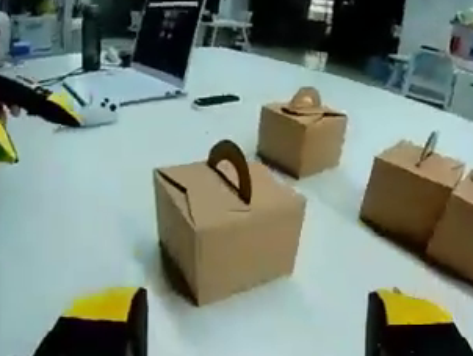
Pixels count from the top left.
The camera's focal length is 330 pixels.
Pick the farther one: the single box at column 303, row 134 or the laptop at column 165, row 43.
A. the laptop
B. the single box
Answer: A.
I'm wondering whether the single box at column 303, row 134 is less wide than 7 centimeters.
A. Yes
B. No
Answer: B.
